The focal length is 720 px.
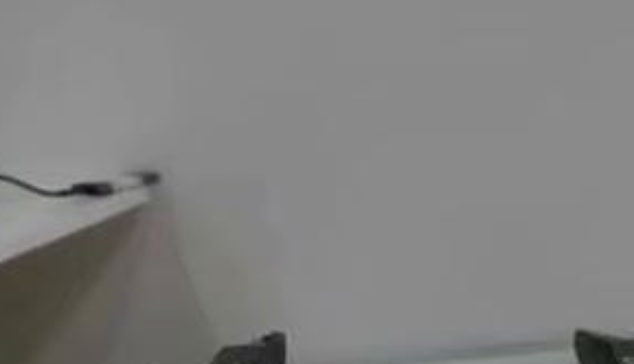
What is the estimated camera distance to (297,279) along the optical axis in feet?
2.432

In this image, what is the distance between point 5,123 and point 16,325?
0.222 meters

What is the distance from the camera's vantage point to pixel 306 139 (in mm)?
717

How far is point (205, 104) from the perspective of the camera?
0.739m

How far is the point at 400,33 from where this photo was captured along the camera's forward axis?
679 mm

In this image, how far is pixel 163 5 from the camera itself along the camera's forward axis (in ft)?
2.412

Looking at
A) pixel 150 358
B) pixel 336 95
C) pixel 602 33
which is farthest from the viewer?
pixel 150 358

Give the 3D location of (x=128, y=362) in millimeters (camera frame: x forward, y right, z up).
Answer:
(805, -201, -195)

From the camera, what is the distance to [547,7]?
641mm

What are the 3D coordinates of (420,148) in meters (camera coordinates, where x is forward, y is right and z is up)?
(0.690, 0.101, 0.033)

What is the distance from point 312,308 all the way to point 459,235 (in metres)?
0.169

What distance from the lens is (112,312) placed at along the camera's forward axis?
0.801 metres

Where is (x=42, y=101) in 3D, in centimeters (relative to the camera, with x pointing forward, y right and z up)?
(78.4, -28.3, 8.4)

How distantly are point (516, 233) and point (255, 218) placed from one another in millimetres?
261

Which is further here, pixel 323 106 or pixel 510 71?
pixel 323 106

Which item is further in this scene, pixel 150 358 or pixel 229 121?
pixel 150 358

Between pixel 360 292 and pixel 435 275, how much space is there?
78 mm

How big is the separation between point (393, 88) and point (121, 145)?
11.42 inches

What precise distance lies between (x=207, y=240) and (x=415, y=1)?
12.60 inches

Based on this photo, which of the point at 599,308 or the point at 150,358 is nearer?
the point at 599,308

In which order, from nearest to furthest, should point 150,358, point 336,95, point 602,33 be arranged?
1. point 602,33
2. point 336,95
3. point 150,358

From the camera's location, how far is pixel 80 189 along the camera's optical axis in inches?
27.82

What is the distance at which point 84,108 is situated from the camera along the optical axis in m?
0.774
